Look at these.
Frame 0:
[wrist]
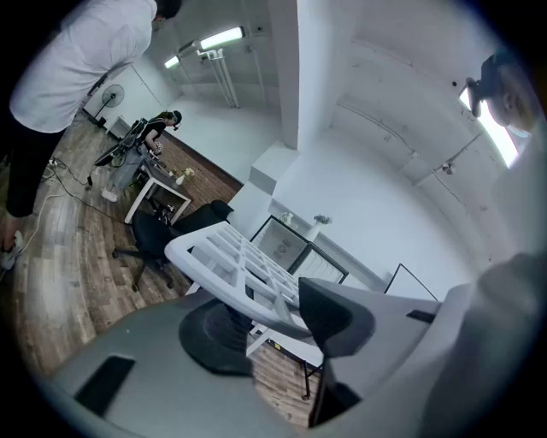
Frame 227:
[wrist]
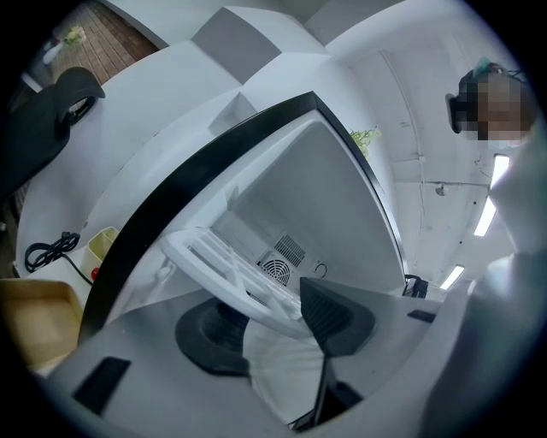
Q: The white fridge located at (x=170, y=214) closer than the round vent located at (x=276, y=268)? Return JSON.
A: {"value": true}
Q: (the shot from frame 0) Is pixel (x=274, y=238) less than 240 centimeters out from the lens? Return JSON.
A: {"value": true}
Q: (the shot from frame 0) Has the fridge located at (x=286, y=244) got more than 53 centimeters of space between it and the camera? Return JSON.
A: {"value": true}
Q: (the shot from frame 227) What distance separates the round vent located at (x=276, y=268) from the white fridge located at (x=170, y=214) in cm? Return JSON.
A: {"value_cm": 26}
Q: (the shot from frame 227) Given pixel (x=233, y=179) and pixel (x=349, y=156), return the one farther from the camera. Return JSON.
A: {"value": "pixel (x=349, y=156)"}
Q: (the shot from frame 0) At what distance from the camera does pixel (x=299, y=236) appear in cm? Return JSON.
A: {"value_cm": 95}
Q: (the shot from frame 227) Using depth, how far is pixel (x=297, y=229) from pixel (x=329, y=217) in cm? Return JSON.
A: {"value_cm": 11}
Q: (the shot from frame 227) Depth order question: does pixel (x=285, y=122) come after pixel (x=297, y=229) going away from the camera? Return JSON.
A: {"value": false}
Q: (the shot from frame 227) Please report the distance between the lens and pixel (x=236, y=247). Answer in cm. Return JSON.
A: {"value_cm": 26}
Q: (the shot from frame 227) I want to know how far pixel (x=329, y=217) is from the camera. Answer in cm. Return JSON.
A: {"value_cm": 20}
